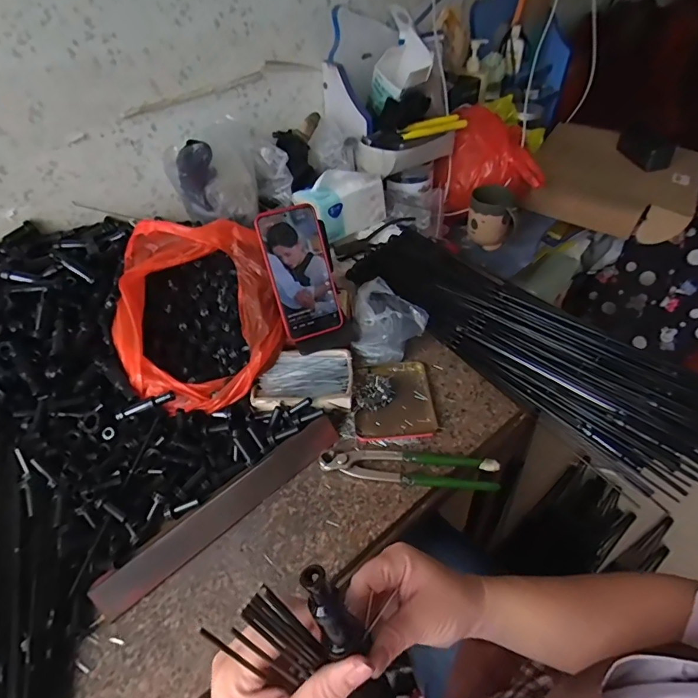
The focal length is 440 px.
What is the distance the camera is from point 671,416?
477 millimetres

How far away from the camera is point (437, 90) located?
2.850 ft

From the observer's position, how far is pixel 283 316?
56.7 cm

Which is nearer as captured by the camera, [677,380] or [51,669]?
[51,669]

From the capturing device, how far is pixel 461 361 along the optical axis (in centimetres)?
60.8

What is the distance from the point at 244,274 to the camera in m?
0.59

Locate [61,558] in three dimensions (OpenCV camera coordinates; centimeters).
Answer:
(-28.1, 20.4, 43.1)

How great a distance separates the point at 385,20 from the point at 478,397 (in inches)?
30.04

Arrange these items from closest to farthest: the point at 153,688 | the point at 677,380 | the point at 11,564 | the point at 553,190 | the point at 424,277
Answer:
the point at 153,688 < the point at 11,564 < the point at 677,380 < the point at 424,277 < the point at 553,190

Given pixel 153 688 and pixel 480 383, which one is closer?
pixel 153 688

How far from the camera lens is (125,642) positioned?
40.1cm

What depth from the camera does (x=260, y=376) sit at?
0.58m

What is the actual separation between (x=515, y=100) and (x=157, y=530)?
1.15m

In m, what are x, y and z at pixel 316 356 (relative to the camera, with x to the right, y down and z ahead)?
(-0.043, 0.010, 0.597)

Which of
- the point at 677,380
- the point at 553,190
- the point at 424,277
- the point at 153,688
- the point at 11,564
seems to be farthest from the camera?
the point at 553,190

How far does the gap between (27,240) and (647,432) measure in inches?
34.22

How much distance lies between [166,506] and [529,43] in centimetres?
123.4

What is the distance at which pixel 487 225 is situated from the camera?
86.0 centimetres

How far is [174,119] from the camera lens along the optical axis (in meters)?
0.73

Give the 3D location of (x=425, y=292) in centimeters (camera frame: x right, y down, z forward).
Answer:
(11.7, -8.6, 67.1)

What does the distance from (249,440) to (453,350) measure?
300mm

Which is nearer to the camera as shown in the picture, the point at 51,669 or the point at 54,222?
the point at 51,669

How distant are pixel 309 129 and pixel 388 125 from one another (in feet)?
0.49
